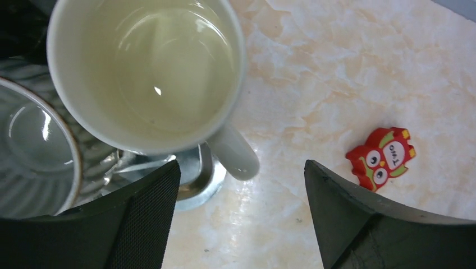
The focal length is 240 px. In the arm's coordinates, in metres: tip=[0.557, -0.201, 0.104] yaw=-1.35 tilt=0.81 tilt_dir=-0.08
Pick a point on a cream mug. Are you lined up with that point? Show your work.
Cream mug: at (93, 99)
Going straight down, the gripper lands at: (217, 147)
Gap right in the picture ~ -0.080 m
Gap up in the picture ~ 0.040 m
Picture right, in the arm's axes = (cos(yaw), sin(yaw)) = (cos(-1.35), sin(-1.35)) = (0.219, -0.976)
Picture up, in the arm's axes = (-sin(yaw), cos(yaw)) = (0.976, 0.219)
Move = gap right * picture right + gap up * picture up = -0.080 * (0.219, -0.976) + 0.040 * (0.976, 0.219) = (0.022, 0.087) m
Target = tip + move = (0.557, -0.201) + (0.022, 0.087) = (0.579, -0.114) m
Length of the move = sqrt(0.022**2 + 0.087**2) = 0.090 m
Lined up (within 0.02 m)? 0.090 >= 0.02, so no
